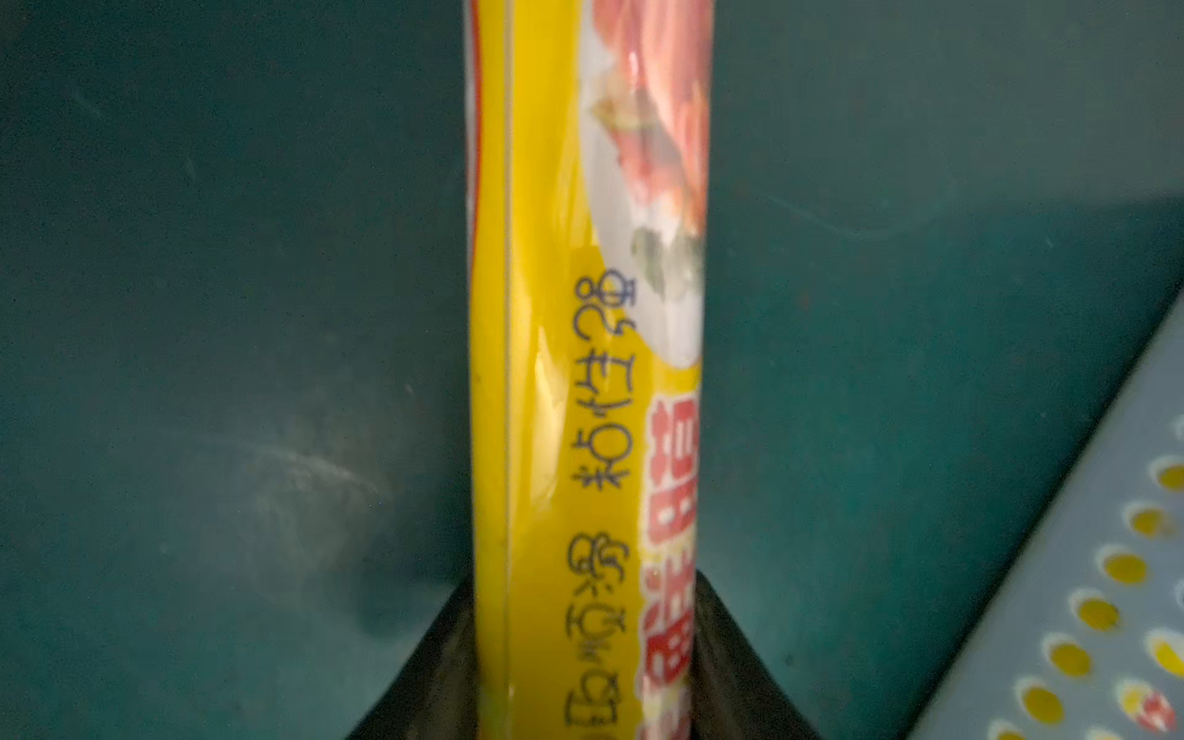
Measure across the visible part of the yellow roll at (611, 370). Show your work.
True size ~ 3.7 cm
Opposite edges: (470, 370), (700, 370)
Size in the image = 700 - 470 = 230 px
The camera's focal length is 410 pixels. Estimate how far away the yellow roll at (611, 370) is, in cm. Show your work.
Depth = focal length * true size / size in the image = 410 * 3.7 / 230 = 6.6 cm
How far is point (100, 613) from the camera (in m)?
0.084
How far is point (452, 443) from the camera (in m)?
0.096
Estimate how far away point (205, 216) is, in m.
0.080
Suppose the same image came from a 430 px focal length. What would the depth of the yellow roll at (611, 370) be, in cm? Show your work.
Depth = focal length * true size / size in the image = 430 * 3.7 / 230 = 6.9 cm
